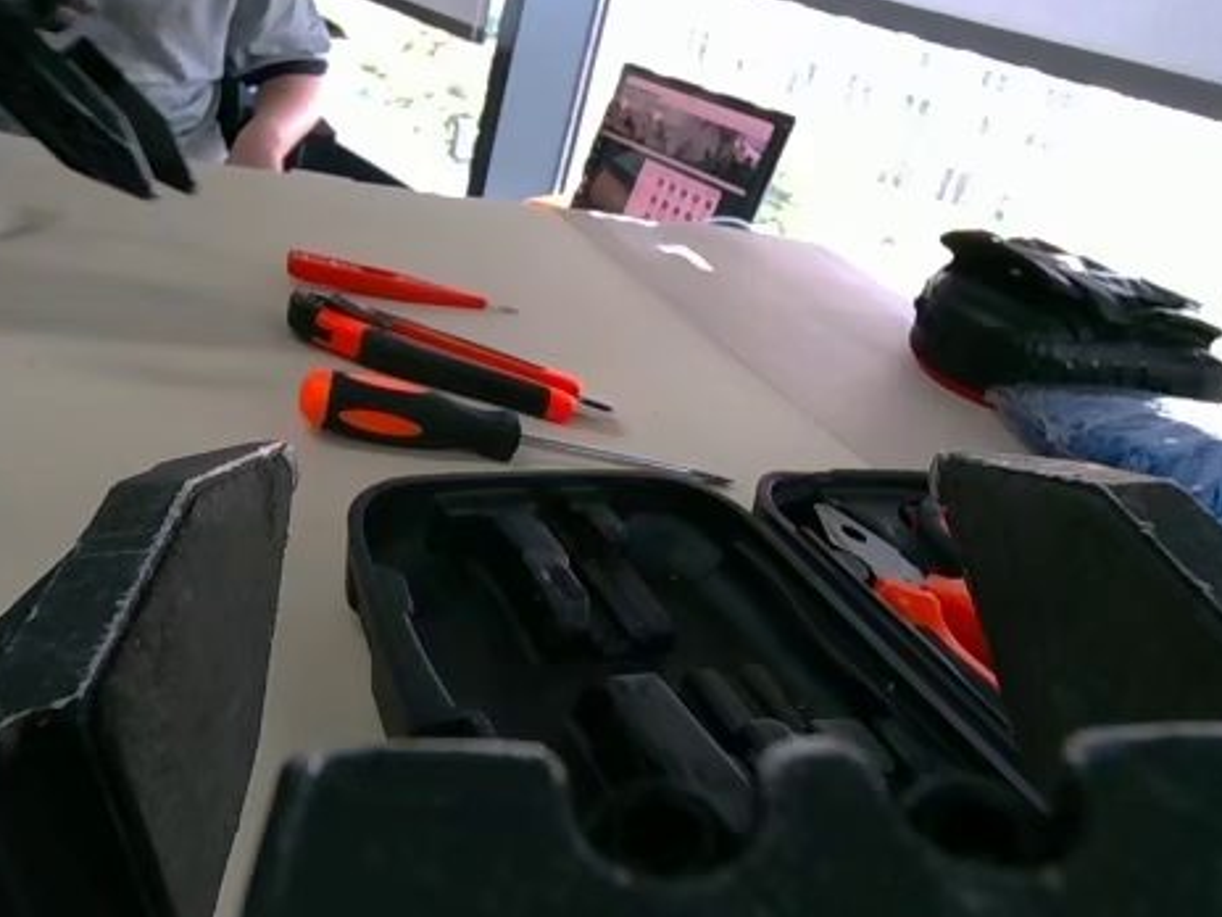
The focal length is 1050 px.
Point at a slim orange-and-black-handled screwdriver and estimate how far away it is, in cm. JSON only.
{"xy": [364, 407], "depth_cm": 40.8}
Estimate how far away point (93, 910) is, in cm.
6.2
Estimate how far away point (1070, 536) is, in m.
0.079
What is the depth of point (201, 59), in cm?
112.3
